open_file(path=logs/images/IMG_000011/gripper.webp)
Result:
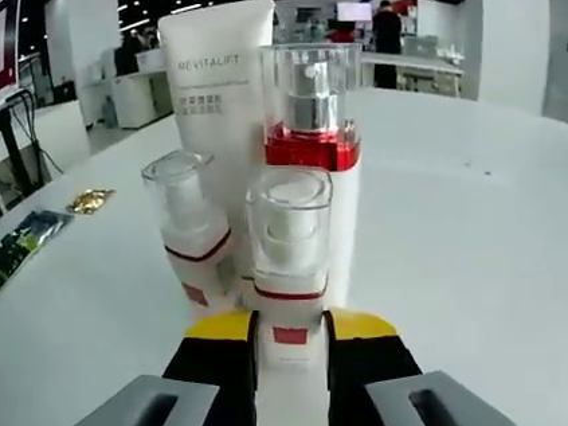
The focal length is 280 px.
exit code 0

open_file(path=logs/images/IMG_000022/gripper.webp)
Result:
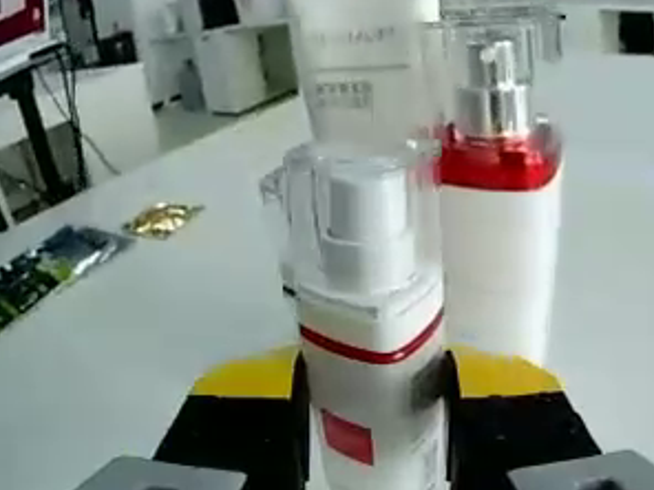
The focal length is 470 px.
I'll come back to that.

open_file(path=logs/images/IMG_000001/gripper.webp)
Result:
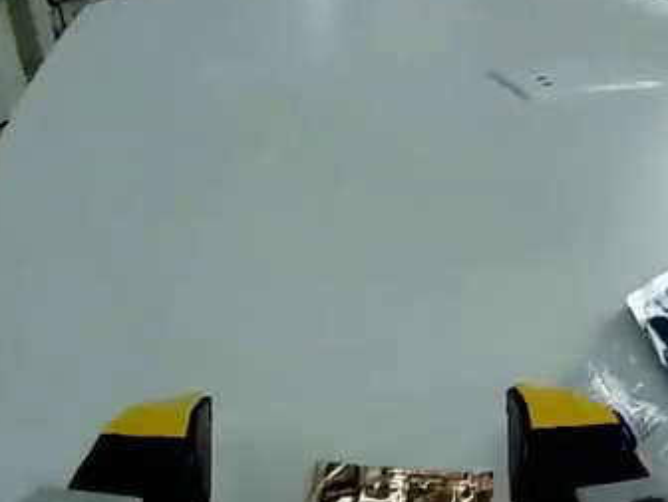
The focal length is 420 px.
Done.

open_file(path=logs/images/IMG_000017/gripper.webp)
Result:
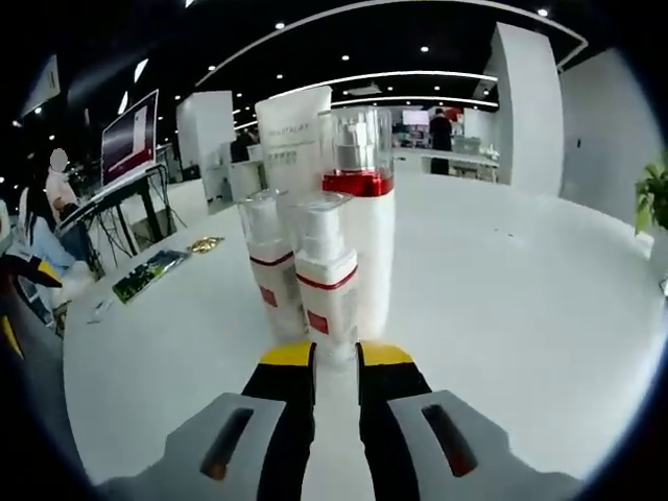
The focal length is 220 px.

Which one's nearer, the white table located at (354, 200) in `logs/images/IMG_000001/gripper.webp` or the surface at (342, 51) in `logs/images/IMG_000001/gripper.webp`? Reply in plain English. Should be the white table located at (354, 200) in `logs/images/IMG_000001/gripper.webp`.
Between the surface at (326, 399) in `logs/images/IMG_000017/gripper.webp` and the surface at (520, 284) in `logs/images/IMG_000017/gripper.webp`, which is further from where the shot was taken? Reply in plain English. The surface at (520, 284) in `logs/images/IMG_000017/gripper.webp` is farther.
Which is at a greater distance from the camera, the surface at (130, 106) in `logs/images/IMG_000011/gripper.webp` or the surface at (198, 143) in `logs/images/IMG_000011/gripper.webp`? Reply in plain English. It's the surface at (130, 106) in `logs/images/IMG_000011/gripper.webp`.
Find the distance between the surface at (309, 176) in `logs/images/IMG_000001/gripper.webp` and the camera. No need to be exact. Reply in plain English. 23 cm or so.
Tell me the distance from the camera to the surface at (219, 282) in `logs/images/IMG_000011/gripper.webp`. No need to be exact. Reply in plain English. I'd estimate 14 cm.
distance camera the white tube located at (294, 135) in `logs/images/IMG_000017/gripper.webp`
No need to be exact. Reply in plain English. Close to 13 cm.
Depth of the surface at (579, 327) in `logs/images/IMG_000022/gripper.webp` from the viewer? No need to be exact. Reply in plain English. 22 cm.
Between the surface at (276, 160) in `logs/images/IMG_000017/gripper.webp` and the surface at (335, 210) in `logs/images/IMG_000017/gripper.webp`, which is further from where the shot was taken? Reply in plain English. My answer is the surface at (276, 160) in `logs/images/IMG_000017/gripper.webp`.
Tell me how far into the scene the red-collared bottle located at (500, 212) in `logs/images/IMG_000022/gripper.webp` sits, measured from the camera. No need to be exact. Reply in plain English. It's 12 cm away.
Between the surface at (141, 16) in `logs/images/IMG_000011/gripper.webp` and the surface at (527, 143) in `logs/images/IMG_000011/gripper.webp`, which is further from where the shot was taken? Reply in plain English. The farther one is the surface at (141, 16) in `logs/images/IMG_000011/gripper.webp`.
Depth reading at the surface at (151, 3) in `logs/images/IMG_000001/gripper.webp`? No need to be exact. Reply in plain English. 50 cm or so.
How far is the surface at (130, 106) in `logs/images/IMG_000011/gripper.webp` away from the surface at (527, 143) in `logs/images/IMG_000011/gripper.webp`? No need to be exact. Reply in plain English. That's roughly 377 cm.
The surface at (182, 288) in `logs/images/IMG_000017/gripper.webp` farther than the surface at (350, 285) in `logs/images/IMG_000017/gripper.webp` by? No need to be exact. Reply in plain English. I'd say 13 cm.
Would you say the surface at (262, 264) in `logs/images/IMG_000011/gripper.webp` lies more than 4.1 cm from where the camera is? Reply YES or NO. YES
